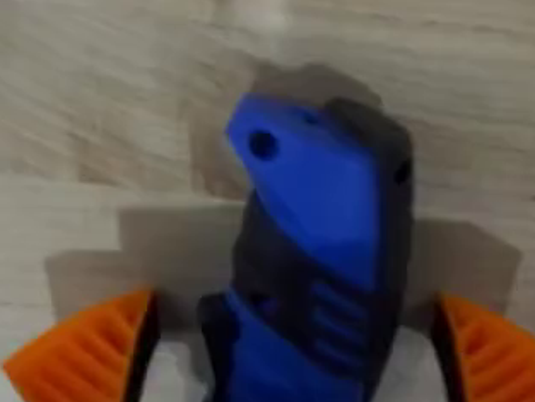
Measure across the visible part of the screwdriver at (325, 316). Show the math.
Physical size ≈ 5.4 cm
Edge pixels: (203, 297), (397, 328)
Size in the image = sqrt((397 - 203)^2 + (328 - 297)^2) = 196 px
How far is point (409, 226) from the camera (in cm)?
15.8
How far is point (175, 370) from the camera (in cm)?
21.5
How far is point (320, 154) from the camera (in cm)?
13.7
